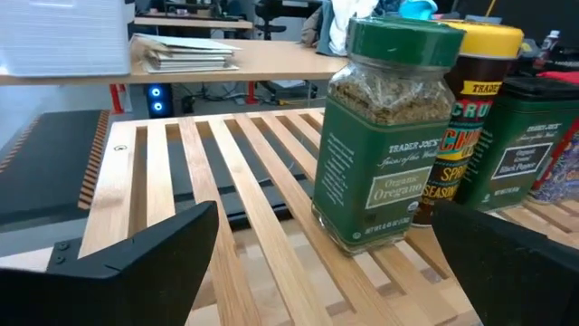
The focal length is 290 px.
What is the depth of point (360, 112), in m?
0.119
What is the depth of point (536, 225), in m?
0.189
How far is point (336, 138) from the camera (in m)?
0.136
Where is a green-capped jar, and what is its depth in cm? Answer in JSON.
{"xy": [391, 99], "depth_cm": 11.2}
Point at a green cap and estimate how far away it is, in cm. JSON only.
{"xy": [414, 42], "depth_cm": 10.1}
